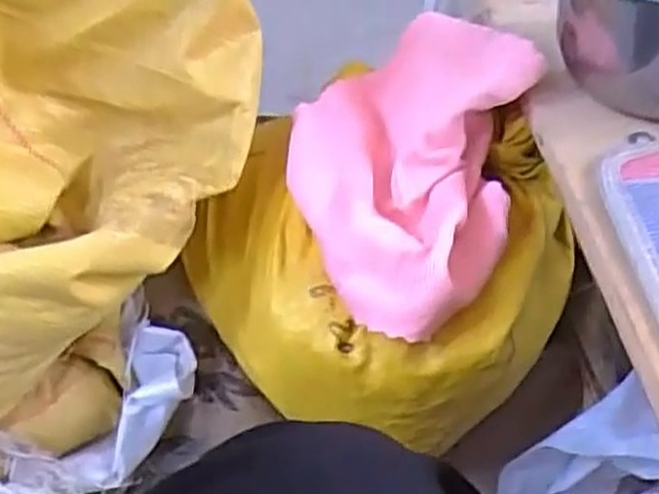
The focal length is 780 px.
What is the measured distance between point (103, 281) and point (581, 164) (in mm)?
310

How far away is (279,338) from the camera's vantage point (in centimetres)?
53.0

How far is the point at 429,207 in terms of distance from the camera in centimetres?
54.5

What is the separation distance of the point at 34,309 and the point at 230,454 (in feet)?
0.554

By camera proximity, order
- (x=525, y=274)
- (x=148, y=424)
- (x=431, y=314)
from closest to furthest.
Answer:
(x=431, y=314) < (x=525, y=274) < (x=148, y=424)

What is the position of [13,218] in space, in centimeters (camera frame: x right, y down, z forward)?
(-20.0, -1.7, 52.1)

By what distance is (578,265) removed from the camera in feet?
1.884

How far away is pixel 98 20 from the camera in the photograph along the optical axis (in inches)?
20.03

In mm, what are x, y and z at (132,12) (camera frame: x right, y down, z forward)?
(-123, -147, 512)

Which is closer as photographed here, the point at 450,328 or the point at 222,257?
the point at 450,328

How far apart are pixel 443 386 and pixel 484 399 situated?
5.1 centimetres

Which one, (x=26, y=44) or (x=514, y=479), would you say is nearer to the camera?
(x=26, y=44)

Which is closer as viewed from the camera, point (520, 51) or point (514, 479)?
point (520, 51)

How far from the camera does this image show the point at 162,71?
20.82 inches

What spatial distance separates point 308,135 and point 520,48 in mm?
176

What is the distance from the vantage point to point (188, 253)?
57.8 centimetres

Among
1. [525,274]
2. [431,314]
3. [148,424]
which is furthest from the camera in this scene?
[148,424]

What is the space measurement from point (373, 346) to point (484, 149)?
0.611 ft

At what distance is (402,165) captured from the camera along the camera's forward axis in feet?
1.805

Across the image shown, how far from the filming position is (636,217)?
1.410 feet

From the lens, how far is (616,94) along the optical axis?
558mm

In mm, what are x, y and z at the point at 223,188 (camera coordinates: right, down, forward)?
(-70, -39, 536)

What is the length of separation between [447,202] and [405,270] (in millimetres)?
69
